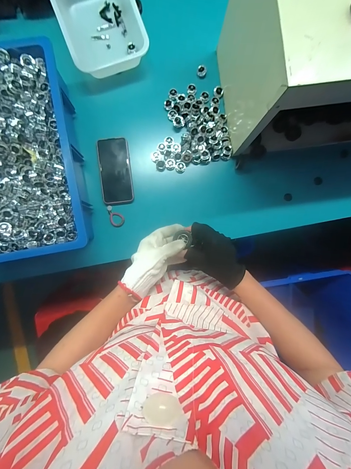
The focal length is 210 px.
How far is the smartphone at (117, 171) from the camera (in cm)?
54.0
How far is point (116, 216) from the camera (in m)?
0.539
